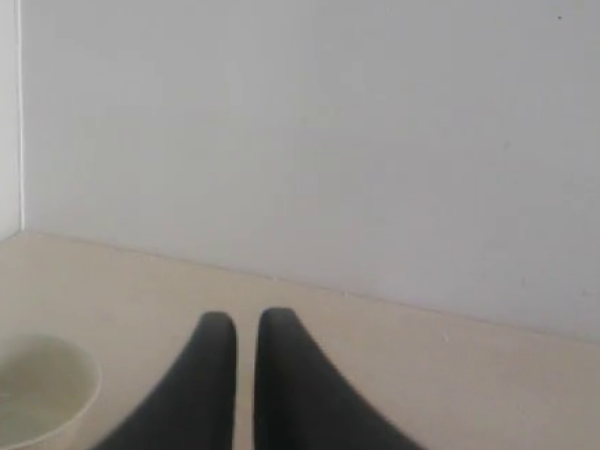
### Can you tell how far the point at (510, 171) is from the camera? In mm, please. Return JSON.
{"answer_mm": 653}

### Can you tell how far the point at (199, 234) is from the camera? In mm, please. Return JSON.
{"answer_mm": 737}

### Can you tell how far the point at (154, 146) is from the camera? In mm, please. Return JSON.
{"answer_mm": 712}

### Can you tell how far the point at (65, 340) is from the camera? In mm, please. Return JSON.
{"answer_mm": 467}

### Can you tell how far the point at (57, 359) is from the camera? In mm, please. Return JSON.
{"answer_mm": 467}

